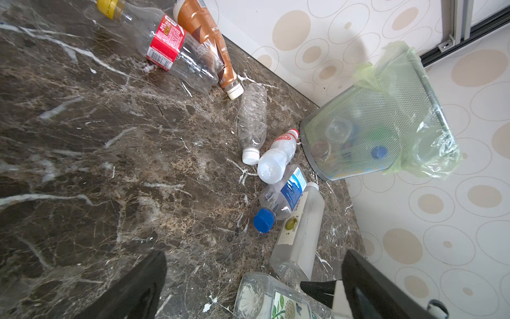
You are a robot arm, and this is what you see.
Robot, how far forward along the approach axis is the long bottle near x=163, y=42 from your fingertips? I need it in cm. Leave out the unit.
21.4
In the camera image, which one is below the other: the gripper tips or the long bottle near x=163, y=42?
The gripper tips.
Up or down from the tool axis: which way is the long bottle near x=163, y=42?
up
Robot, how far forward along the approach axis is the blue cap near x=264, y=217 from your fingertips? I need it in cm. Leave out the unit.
14.9
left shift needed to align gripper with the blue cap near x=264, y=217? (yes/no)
No.
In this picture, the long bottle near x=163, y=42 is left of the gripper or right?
left
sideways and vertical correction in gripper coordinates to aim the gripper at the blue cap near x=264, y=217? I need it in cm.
right 2.1 / down 11.3
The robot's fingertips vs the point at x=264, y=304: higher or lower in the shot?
Higher.
